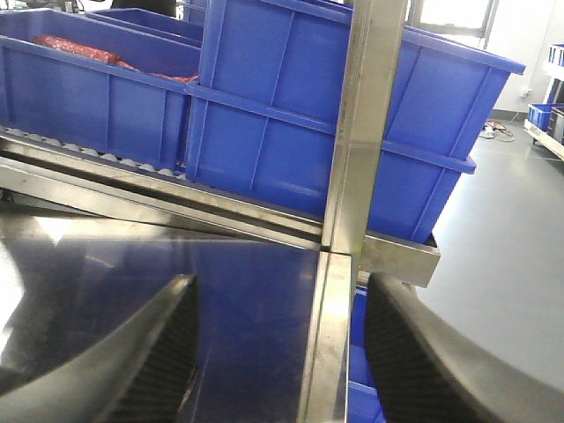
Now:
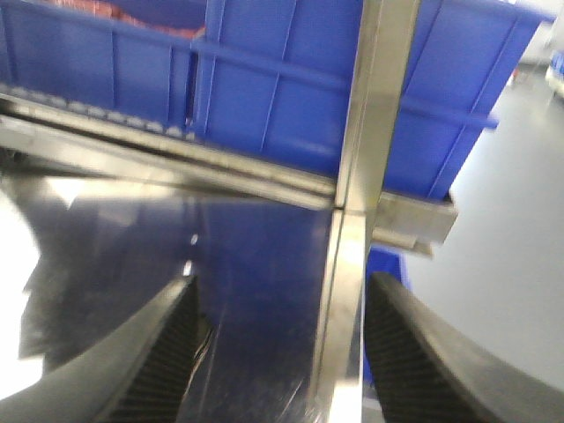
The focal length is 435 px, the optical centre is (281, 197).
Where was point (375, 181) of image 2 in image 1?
[360, 222]
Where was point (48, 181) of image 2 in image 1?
[36, 219]
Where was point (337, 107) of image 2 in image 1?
[323, 151]
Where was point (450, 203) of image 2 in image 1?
[434, 244]
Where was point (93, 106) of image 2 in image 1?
[87, 147]
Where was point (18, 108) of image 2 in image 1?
[12, 148]
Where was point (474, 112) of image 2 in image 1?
[452, 156]
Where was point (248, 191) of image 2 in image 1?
[237, 231]
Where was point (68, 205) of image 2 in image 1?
[55, 244]
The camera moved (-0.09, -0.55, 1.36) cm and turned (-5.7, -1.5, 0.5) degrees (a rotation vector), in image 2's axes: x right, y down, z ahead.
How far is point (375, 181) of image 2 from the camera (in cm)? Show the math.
Match in image 1: (360, 222)
Lens distortion: small
Corrected for the turn = (360, 222) rotated by (5.7, 1.5, -0.5) degrees = (372, 178)
Shift in x = 372 - 375 = -3 px, too small to triangulate
Estimated depth ≈ 62.9 cm
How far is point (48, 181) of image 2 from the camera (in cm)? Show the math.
Match in image 1: (36, 219)
Lens distortion: small
Corrected for the turn = (36, 219) rotated by (5.7, 1.5, -0.5) degrees = (51, 178)
Shift in x = 51 - 48 = 3 px, too small to triangulate
Estimated depth ≈ 67.6 cm
